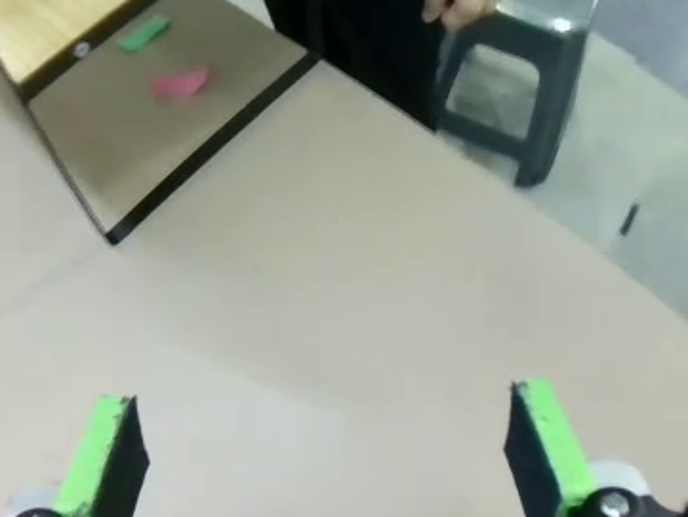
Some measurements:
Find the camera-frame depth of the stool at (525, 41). ~115.3 centimetres
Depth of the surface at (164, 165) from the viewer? ~45.5 centimetres
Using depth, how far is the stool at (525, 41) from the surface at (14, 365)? ~103.2 centimetres
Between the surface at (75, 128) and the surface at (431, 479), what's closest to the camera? the surface at (431, 479)
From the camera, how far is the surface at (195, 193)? ~44.6 centimetres
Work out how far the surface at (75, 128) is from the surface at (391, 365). ~28.2 centimetres
